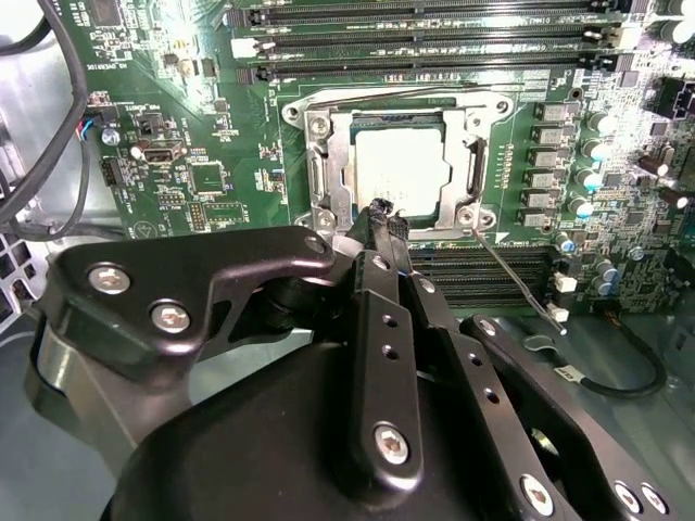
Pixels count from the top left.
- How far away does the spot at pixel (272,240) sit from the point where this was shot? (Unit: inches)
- 4.1 in.
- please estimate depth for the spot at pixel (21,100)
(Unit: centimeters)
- 20.7 cm.
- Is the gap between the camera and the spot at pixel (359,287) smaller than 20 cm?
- Yes.
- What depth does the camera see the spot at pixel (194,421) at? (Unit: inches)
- 2.5 in.
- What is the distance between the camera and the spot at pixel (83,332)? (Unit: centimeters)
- 6.8 cm.
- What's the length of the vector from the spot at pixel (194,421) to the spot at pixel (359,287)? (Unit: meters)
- 0.054 m.
